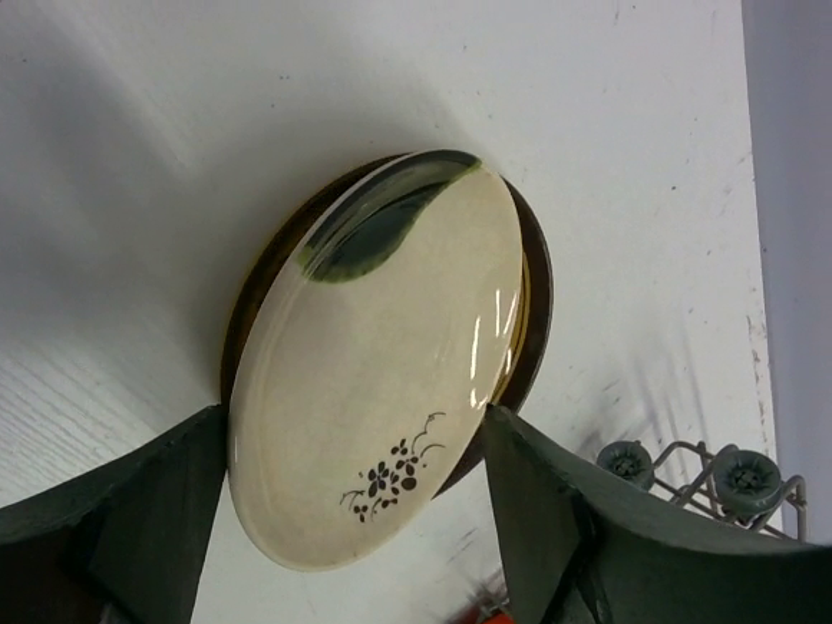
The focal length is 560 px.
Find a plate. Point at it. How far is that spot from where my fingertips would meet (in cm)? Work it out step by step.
Where the fingertips would meet: at (351, 441), depth ≈ 14.8 cm
Plate: at (377, 352), depth ≈ 20.2 cm
Forward = object depth - fingertip depth = 20.2 - 14.8 = 5.4 cm
Right of the fingertips ≈ 0.7 cm
Down from the fingertips ≈ -2.3 cm
Distance = sqrt(forward^2 + right^2 + down^2) = sqrt(5.4^2 + 0.7^2 + (-2.3)^2) = 5.9 cm
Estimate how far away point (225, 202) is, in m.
0.177
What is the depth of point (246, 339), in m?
0.183
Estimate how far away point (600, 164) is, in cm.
26.0
